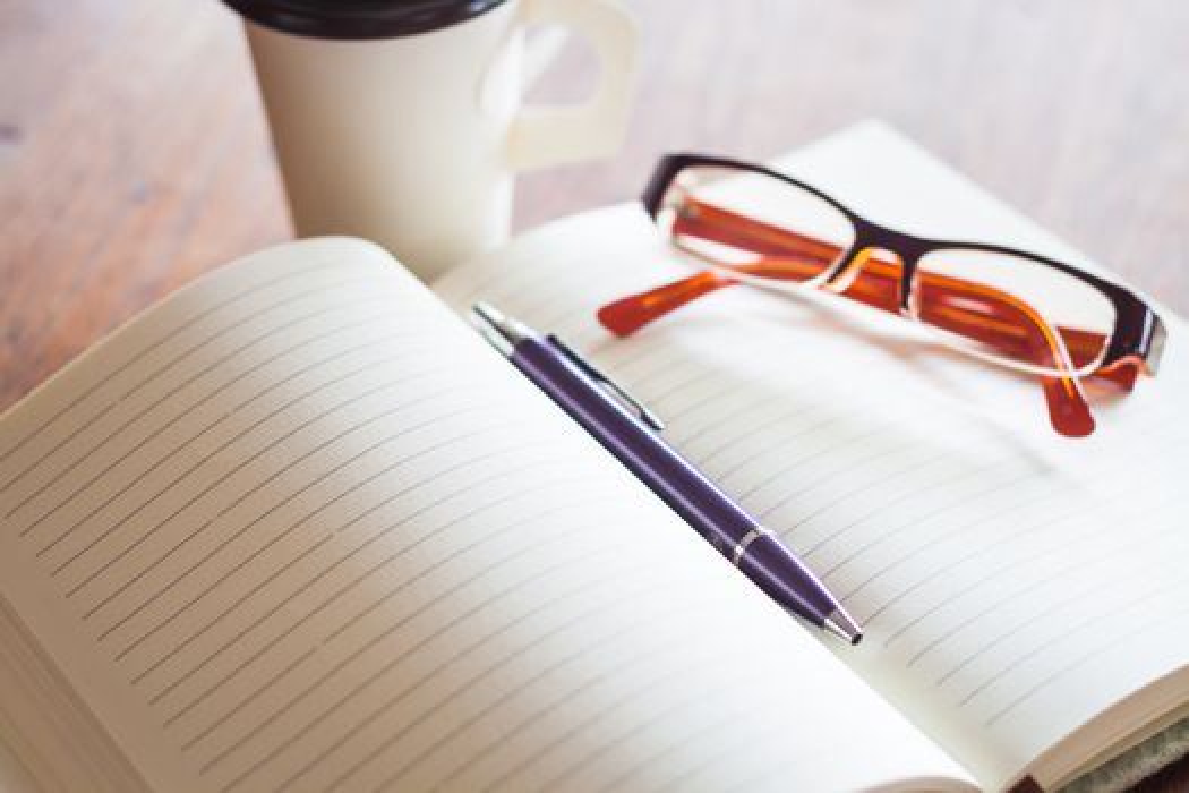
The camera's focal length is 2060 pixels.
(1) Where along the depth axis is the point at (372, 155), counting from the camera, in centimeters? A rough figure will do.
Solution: about 50 centimeters
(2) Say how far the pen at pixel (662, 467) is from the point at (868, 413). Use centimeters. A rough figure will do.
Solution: about 5 centimeters
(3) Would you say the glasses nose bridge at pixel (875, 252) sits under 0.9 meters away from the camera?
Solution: yes
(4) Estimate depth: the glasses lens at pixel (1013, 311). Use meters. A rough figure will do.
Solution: about 0.49 meters
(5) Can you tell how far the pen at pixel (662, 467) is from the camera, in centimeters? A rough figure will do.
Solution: about 45 centimeters
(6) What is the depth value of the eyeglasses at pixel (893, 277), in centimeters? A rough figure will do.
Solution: about 51 centimeters
